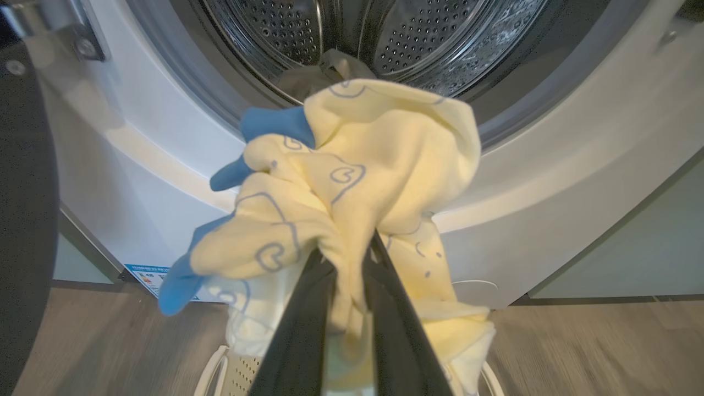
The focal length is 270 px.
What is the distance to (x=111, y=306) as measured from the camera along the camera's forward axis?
45.4 cm

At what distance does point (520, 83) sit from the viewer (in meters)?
0.207

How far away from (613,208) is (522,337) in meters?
0.314

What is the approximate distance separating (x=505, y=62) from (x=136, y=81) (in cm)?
29.4

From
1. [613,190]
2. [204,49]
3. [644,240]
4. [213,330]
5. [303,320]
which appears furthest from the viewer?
[213,330]

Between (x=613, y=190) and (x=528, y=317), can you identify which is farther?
(x=528, y=317)

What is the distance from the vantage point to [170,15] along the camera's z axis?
15.9cm

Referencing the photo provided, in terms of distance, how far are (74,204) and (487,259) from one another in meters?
0.467

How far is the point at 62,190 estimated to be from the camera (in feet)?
0.815

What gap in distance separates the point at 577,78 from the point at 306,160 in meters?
0.211

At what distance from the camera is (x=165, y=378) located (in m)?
0.385

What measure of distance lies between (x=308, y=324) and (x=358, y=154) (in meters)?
0.073

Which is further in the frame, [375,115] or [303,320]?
[375,115]

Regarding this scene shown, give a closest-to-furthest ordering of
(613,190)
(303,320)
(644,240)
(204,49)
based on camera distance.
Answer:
(303,320), (204,49), (613,190), (644,240)

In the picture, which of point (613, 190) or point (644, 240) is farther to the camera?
point (644, 240)

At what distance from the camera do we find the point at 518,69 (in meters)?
0.213

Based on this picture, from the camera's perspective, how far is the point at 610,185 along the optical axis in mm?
239

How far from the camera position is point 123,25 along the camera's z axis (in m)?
0.160

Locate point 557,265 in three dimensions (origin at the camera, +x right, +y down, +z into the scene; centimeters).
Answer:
(27.6, 9.7, 34.9)

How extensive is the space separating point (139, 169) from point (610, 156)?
0.402 m

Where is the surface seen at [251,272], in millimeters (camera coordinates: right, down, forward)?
(-30, 25, 82)

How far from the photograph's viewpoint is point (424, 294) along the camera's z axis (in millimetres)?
113

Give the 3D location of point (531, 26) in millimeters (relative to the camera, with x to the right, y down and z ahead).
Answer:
(148, -137, 212)
